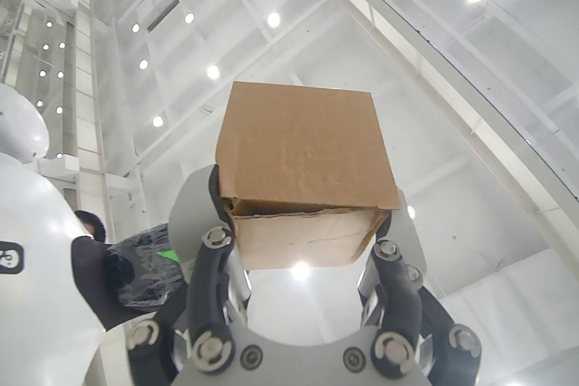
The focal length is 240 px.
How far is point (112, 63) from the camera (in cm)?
484.7
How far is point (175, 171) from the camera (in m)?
4.557
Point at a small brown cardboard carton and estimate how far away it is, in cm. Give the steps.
Location: (308, 190)
Opposite edges: (219, 176), (391, 170)
Apparent size = √((391 - 219)² + (176 - 170)²) = 172 px
Physical size ≈ 7.8 cm
Depth = focal length × physical size / apparent size = 240 × 7.8 / 172 = 10.9 cm
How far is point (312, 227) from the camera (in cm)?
11.2
